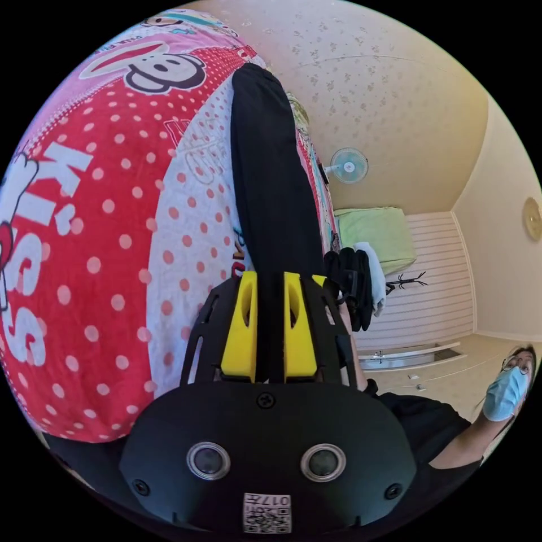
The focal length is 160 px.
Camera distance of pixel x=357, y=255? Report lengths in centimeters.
77.0 centimeters
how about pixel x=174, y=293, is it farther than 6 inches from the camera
no
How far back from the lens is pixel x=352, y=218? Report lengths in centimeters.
240.1 centimeters
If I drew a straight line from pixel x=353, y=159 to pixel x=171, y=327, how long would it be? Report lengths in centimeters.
192.1 centimeters
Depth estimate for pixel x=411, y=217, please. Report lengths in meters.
2.188 meters
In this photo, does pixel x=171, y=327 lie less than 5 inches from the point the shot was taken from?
yes
